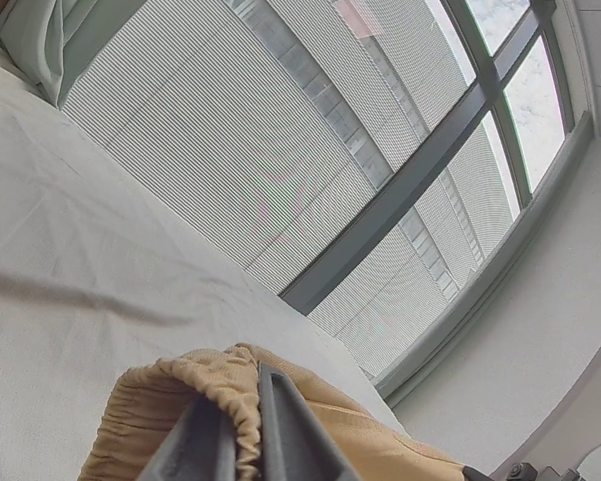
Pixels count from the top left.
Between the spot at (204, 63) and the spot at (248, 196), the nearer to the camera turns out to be the spot at (204, 63).
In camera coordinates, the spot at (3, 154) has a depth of 0.320 metres.
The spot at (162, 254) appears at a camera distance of 0.617 metres.
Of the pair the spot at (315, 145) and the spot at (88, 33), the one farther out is the spot at (315, 145).
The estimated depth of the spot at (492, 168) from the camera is 1.804 metres.
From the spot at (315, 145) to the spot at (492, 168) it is 1.267 metres.
